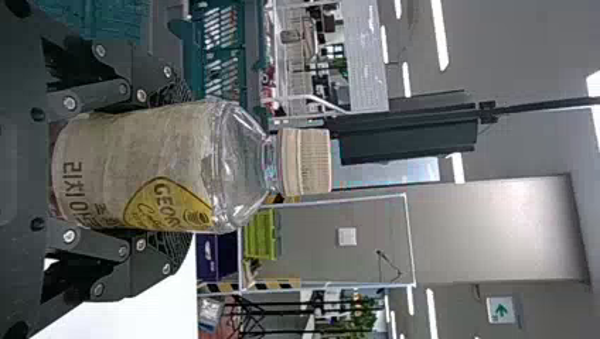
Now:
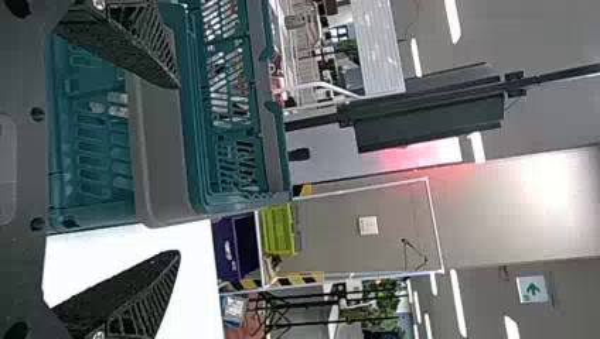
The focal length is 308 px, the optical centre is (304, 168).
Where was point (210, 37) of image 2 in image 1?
[209, 46]
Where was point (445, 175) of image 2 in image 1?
[423, 193]
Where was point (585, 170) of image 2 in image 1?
[551, 197]
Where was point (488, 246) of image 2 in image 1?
[460, 264]
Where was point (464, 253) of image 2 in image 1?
[437, 270]
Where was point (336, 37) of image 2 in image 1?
[331, 54]
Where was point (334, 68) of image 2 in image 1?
[328, 84]
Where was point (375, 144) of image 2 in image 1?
[358, 158]
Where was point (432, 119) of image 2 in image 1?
[411, 138]
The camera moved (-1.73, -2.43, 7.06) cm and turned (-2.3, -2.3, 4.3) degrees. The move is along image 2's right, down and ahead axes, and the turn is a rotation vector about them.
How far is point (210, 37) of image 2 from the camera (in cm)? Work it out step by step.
In image 1: (209, 46)
Lens distortion: small
Without the rotation = (209, 46) rotated by (2.3, 2.3, -4.3) degrees = (212, 40)
Disparity in y = 40 − 37 = 3 px, too small to triangulate
Depth by eye ≈ 57.7 cm
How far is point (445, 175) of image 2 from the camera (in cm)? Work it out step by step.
In image 1: (423, 193)
Lens distortion: small
Without the rotation = (423, 193) rotated by (2.3, 2.3, -4.3) degrees = (438, 171)
Disparity in x = 438 − 445 = -7 px, too small to triangulate
Depth by eye ≈ 211.5 cm
